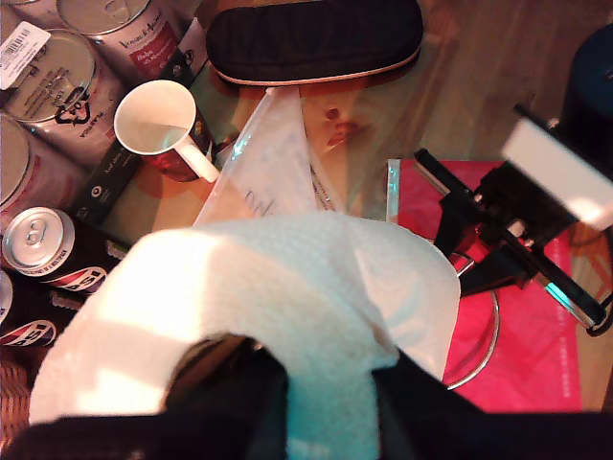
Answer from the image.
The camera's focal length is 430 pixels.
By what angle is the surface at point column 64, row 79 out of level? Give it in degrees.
about 2 deg
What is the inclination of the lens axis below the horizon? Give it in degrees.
about 69 deg
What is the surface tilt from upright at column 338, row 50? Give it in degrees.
about 82 deg
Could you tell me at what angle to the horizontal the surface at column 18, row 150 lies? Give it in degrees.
about 3 deg
